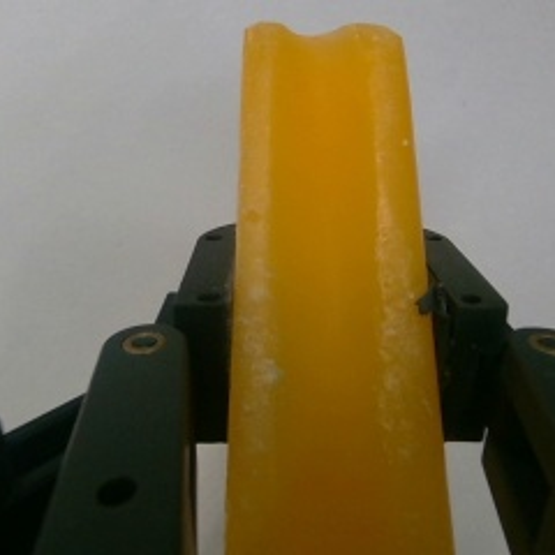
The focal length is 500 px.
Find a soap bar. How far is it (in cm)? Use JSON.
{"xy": [336, 486], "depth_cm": 7.0}
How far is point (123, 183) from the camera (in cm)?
18.6
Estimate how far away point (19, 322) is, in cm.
16.9
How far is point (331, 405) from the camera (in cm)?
7.4
